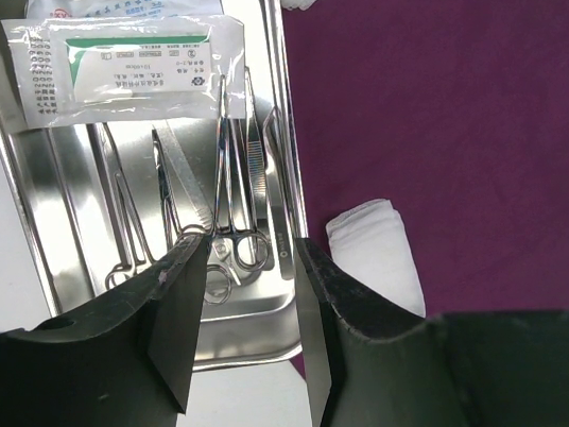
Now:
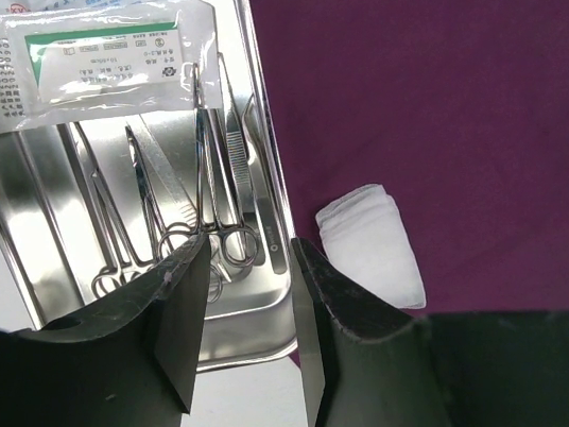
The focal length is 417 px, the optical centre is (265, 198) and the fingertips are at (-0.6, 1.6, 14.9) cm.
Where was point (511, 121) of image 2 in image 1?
[512, 147]
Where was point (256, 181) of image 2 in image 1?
[271, 189]
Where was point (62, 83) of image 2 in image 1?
[96, 85]
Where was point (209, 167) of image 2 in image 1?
[228, 173]
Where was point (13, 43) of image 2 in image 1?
[54, 44]
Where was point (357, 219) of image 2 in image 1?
[364, 231]
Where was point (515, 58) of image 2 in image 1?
[519, 90]
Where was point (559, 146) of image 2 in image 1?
[556, 173]
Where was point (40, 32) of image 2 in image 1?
[81, 36]
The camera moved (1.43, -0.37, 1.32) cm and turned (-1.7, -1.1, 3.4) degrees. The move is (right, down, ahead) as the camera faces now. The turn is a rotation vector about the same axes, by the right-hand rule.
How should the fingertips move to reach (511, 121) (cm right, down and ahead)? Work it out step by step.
Match in image 1: (512, 147)
Lens distortion: small
With the camera's turn undone = (512, 147) rotated by (1.7, 1.1, -3.4) degrees = (520, 119)
Shift in x = 520 - 511 = 9 px, too small to triangulate
Depth by eye ≈ 25.0 cm
Right of the camera ≈ 14.9 cm
Down from the camera ≈ -4.7 cm
Offset = (right, down, depth) - fingertips = (14.9, -4.7, 25.0) - (-0.6, 1.6, 14.9) = (15.5, -6.3, 10.1) cm
Between the fingers? no
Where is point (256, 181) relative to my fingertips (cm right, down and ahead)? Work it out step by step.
Match in image 1: (271, 189)
Lens distortion: small
With the camera's turn undone = (271, 189) rotated by (1.7, 1.1, -3.4) degrees = (278, 176)
Shift in x = 278 - 256 = 22 px
Pixels from centre = 278 - 265 = 13 px
Depth = (focal length · move right - pixels from centre · move ahead) / shift = (417 · 1.43 - 13 · 1.32) / 22 = (596.31 - 17.16) / 22 = 579.15 / 22 = 26.3 cm
Right of the camera = (x - centre x) · depth / focal length = (256 - 265) · 26.3 / 417 = -0.6 cm
Down from the camera = (y - centre y) · depth / focal length = (181 - 198) · 26.3 / 417 = -1.1 cm
Offset = (right, down, depth) - fingertips = (-0.6, -1.1, 26.3) - (-0.6, 1.6, 14.9) = (0.0, -2.7, 11.4) cm
Between the fingers? no
